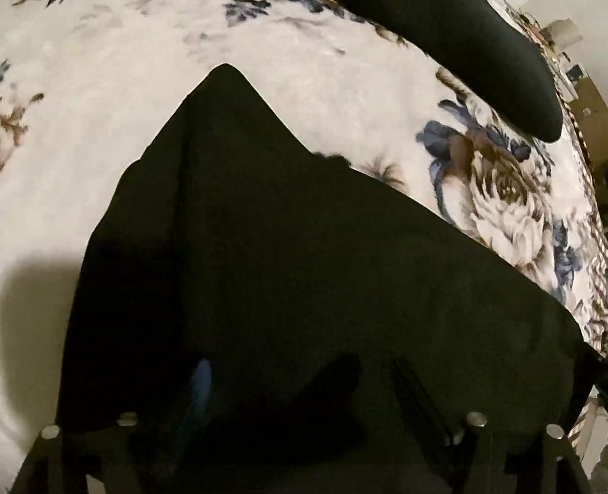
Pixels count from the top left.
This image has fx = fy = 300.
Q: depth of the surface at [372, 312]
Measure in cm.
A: 15.6
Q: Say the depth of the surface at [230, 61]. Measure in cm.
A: 17.7
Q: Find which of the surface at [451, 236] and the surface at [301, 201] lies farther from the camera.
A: surface at [451, 236]
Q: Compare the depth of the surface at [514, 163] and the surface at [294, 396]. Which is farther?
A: surface at [514, 163]
